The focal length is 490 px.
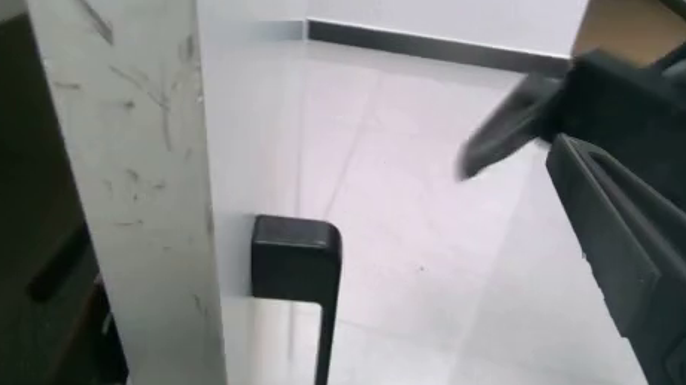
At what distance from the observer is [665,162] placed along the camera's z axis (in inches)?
7.44

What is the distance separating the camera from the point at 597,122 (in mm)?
199

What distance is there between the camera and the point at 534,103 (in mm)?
183

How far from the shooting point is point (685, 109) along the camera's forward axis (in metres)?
0.176

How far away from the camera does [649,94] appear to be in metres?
0.181

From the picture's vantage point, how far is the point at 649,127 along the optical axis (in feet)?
0.613
